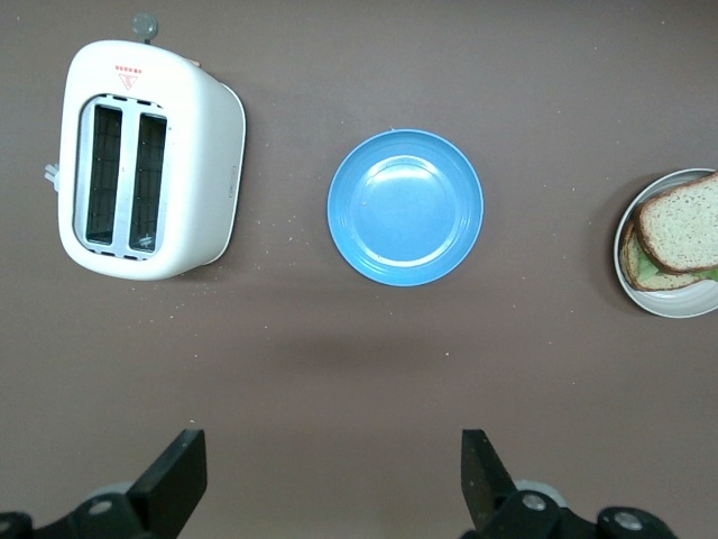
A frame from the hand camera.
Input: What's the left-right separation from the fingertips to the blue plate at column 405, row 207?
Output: 6.5 centimeters right
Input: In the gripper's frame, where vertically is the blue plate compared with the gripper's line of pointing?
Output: 11.4 centimeters up
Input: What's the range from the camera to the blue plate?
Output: 57.0 centimeters
